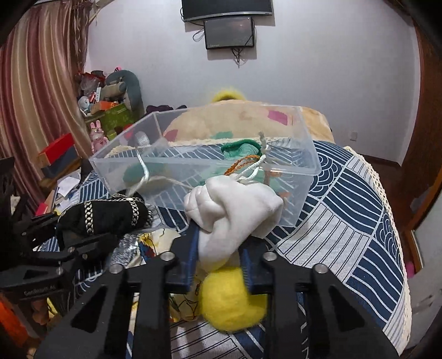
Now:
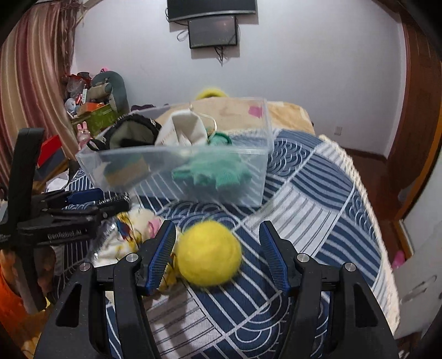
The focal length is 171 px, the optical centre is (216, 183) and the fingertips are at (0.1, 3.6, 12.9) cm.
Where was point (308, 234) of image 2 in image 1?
[341, 258]
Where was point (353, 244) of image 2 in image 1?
[382, 269]
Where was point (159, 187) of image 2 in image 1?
[181, 200]
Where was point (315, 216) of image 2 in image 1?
[348, 239]
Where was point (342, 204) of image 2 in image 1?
[374, 225]
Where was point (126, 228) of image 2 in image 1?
[149, 251]
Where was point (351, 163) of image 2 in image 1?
[378, 179]
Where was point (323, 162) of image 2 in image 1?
[354, 179]
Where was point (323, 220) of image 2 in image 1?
[355, 243]
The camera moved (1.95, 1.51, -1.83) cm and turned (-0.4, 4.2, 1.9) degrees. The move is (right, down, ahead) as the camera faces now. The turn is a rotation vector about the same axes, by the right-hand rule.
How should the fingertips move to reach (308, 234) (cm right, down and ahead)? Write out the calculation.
Same point in image 1: (341, 258)
Lens distortion: too large to triangulate
Depth ≈ 13.6 cm
Right of the camera ≈ 8.6 cm
Down from the camera ≈ 4.7 cm
Offset = (right, down, depth) - fingertips = (8.6, 4.7, 13.6) - (0.1, 3.6, 12.9) = (8.5, 1.1, 0.7) cm
Is that point where the fingertips would close? no
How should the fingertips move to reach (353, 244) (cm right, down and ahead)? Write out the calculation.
Same point in image 1: (382, 269)
Lens distortion: too large to triangulate
Depth ≈ 11.2 cm
Right of the camera ≈ 12.7 cm
Down from the camera ≈ 5.7 cm
Offset = (right, down, depth) - fingertips = (12.7, 5.7, 11.2) - (0.1, 3.6, 12.9) = (12.6, 2.1, -1.7) cm
Is that point where the fingertips would close? no
